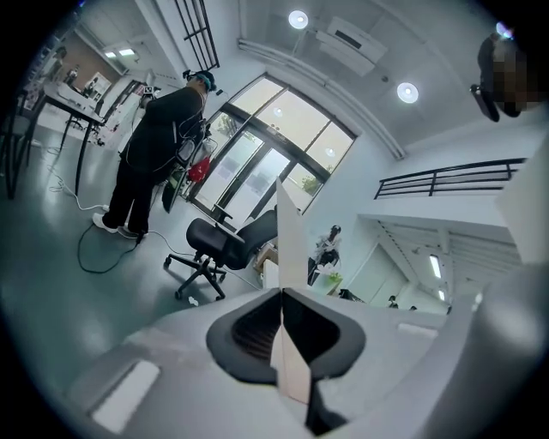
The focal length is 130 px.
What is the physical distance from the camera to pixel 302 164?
303.8cm

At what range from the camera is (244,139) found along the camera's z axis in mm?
2801

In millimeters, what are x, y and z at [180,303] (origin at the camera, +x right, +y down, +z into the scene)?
(-738, 613, 744)

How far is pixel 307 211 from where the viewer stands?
9.619 feet

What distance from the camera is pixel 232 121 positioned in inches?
104.96

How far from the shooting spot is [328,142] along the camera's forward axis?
3.03 metres

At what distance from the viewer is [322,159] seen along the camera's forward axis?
120.06 inches

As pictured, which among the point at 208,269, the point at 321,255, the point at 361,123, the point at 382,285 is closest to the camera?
the point at 208,269

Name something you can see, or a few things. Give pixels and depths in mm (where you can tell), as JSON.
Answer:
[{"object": "swivel chair", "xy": [214, 244], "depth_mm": 912}, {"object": "thin peach sheet", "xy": [289, 249]}]

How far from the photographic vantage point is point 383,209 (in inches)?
90.06

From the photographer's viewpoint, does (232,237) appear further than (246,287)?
No

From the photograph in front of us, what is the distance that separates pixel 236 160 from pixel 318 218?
2.40 m

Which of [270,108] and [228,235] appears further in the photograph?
[270,108]

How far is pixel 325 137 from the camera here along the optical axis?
300.6 cm

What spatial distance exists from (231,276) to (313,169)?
2935mm

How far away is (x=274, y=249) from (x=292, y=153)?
234.4cm

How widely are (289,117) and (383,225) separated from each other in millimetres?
3847

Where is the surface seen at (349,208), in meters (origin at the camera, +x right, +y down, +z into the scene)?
(1.791, -0.365, 2.970)
